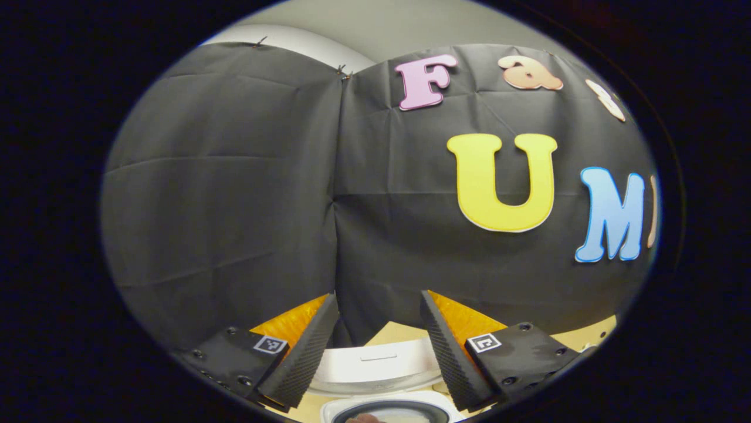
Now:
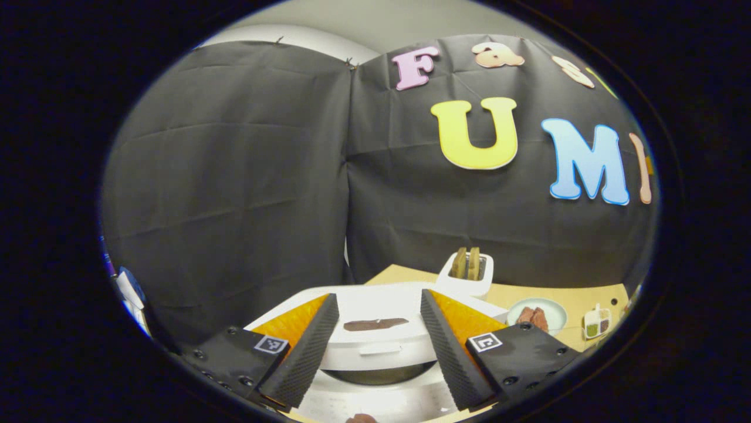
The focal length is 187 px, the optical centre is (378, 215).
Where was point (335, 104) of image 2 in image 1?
[321, 125]
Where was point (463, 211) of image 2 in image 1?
[477, 276]
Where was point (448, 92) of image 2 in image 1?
[470, 119]
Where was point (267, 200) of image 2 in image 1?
[239, 256]
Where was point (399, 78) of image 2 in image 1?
[403, 94]
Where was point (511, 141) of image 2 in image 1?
[547, 198]
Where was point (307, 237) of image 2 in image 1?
[291, 293]
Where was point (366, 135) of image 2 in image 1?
[359, 170]
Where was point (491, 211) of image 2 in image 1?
[508, 277]
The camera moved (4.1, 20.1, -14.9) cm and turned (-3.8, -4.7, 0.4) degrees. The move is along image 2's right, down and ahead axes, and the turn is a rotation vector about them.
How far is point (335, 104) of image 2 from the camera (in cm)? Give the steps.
Same point in image 1: (321, 125)
Lens distortion: too large to triangulate
Estimated depth ≈ 85.6 cm
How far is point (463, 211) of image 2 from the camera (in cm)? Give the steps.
Same point in image 1: (477, 276)
Lens distortion: too large to triangulate
Estimated depth ≈ 63.8 cm
